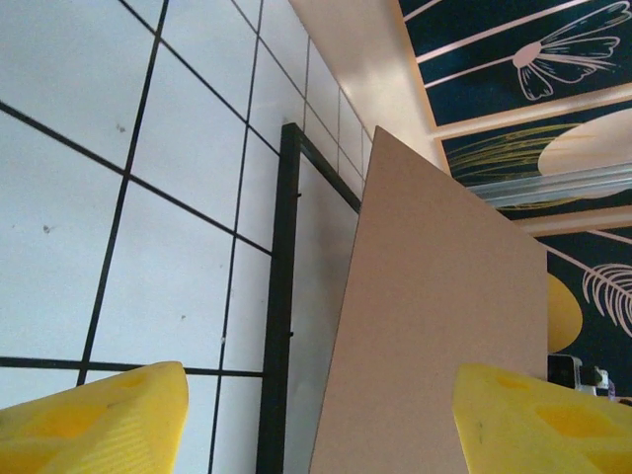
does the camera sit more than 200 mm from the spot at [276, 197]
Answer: Yep
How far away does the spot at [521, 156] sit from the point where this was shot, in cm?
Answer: Around 74.3 cm
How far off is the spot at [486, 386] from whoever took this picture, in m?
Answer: Around 0.078 m
